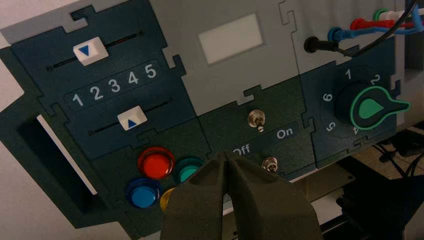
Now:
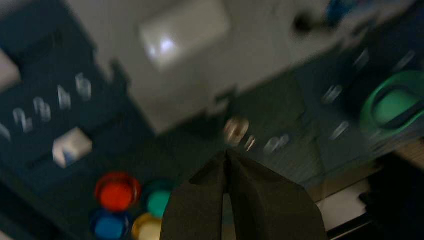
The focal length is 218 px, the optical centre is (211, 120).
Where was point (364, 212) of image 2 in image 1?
[340, 213]
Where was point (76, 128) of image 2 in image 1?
[137, 107]
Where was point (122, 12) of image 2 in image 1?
[190, 23]
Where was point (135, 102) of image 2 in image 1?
[185, 90]
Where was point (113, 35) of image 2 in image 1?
[180, 38]
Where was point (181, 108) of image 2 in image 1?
[218, 98]
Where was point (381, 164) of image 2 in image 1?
[354, 175]
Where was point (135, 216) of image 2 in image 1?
[165, 189]
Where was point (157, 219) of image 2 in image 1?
hidden
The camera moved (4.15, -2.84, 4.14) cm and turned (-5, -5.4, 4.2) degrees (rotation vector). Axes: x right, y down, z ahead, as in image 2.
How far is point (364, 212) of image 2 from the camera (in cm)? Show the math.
Same point in image 1: (340, 213)
Lens distortion: small
With the camera's turn undone = (340, 213) rotated by (5, 5.4, -4.2) degrees = (371, 186)
Shift in y = 186 - 212 = -26 px
Pixels from centre = 186 - 120 = 66 px
Depth = (focal length * move down - pixels from centre * move ahead) / shift = (218 * (-2.84) - 66 * 4.14) / (-26) = (-619.12 - 273.24) / (-26) = -892.36 / (-26) = 34.3 cm
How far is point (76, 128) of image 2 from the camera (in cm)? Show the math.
Same point in image 1: (137, 107)
Lens distortion: small
With the camera's turn undone = (137, 107) rotated by (5, 5.4, -4.2) degrees = (157, 93)
Shift in x = 157 - 76 = 81 px
Pixels from centre = 157 - 211 = -54 px
Depth = (focal length * move right - pixels from centre * move ahead) / shift = (218 * 4.15 - (-54) * 4.14) / 81 = (904.7 - (-223.56)) / 81 = 1128.26 / 81 = 13.9 cm
